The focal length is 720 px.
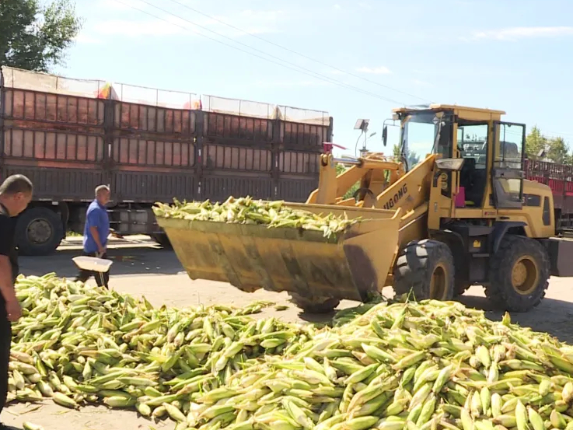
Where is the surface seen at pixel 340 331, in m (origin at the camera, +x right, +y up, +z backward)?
(0.46, -0.99, -6.04)

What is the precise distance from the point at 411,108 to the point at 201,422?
22.7 feet

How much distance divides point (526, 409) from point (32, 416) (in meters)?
3.78

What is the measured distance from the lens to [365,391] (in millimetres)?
4900

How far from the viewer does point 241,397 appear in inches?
209

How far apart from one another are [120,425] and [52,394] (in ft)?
2.82

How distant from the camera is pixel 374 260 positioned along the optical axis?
324 inches

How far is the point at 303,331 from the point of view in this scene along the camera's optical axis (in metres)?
6.90

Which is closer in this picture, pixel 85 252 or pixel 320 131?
pixel 85 252

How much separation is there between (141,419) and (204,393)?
563 mm

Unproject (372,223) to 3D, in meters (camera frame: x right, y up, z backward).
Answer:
(0.98, -0.10, -8.09)

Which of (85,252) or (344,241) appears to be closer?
(344,241)

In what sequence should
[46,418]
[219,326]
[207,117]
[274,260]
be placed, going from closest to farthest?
[46,418], [219,326], [274,260], [207,117]

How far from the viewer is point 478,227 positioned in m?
10.4

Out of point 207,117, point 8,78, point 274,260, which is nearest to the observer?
point 274,260

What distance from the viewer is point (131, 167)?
17.3m

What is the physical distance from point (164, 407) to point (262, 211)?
322cm

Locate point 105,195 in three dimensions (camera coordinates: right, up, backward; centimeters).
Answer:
(-252, 27, -1006)

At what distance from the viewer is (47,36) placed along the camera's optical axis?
111ft

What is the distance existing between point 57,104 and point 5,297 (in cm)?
1195

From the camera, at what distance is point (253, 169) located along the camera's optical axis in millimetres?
19313

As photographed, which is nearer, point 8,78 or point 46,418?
point 46,418

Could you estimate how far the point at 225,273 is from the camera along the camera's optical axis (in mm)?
8906
